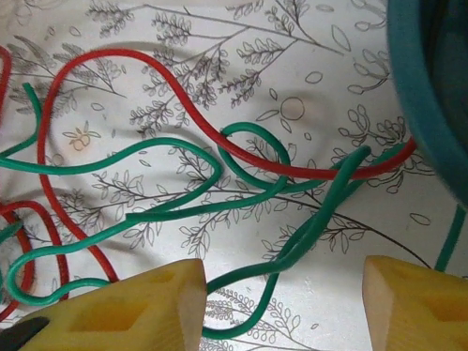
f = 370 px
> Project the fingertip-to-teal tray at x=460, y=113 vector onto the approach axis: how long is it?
4.1 cm
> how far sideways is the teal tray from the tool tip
5.8 cm to the right
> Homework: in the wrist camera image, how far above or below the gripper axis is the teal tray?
2.8 cm up
